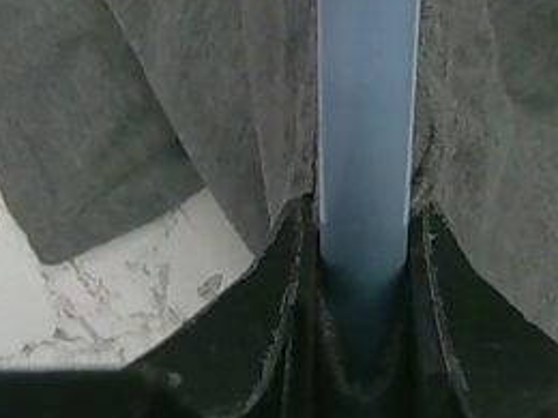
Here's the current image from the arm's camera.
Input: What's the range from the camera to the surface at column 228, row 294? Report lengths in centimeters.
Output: About 10.4 cm from the camera.
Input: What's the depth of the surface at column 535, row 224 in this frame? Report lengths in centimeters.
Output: 22.3 cm from the camera.
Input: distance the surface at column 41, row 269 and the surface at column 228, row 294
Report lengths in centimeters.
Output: Estimated: 24.0 cm.
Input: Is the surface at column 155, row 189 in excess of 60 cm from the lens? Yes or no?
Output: no
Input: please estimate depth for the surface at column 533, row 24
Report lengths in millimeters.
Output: It's about 214 mm away.
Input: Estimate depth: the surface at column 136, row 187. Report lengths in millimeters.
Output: Close to 304 mm.
